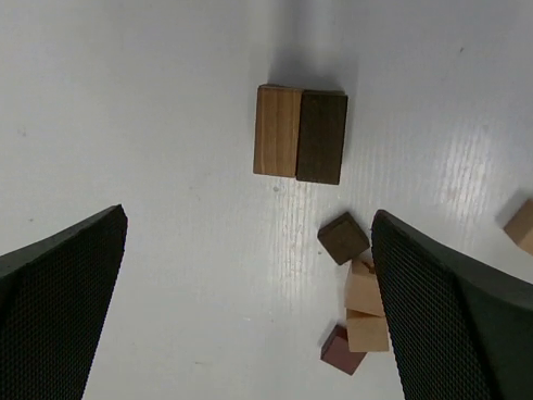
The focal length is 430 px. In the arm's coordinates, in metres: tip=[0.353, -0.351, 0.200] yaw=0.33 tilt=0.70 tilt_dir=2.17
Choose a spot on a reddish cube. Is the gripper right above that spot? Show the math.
Reddish cube: pixel (341, 350)
Going straight down, the gripper lands at: (302, 150)
Offset right in the picture ≈ 0.032 m
Offset up in the picture ≈ -0.171 m
Picture right, in the arm's axes = (cos(yaw), sin(yaw)) = (cos(0.33), sin(0.33)) = (0.946, 0.324)
Picture up, in the arm's axes = (-sin(yaw), cos(yaw)) = (-0.324, 0.946)
Move = offset right · picture right + offset up · picture up = 0.032 · (0.946, 0.324) + (-0.171) · (-0.324, 0.946) = (0.086, -0.151) m
Goal = tip + move = (0.353, -0.351) + (0.086, -0.151) = (0.439, -0.502) m
Length of the move = √(0.086² + (-0.151)²) = 0.174 m
Lined up (within 0.02 m)? 0.174 ≥ 0.02, so no
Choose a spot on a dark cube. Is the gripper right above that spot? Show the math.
Dark cube: pixel (343, 237)
Going straight down, the gripper lands at: (302, 150)
Offset right in the picture ≈ 0.029 m
Offset up in the picture ≈ -0.071 m
Picture right, in the arm's axes = (cos(yaw), sin(yaw)) = (cos(0.33), sin(0.33)) = (0.946, 0.324)
Picture up, in the arm's axes = (-sin(yaw), cos(yaw)) = (-0.324, 0.946)
Move = offset right · picture right + offset up · picture up = 0.029 · (0.946, 0.324) + (-0.071) · (-0.324, 0.946) = (0.050, -0.058) m
Goal = tip + move = (0.353, -0.351) + (0.050, -0.058) = (0.403, -0.409) m
Length of the move = √(0.050² + (-0.058)²) = 0.077 m
Lined up (within 0.02 m)? 0.077 ≥ 0.02, so no
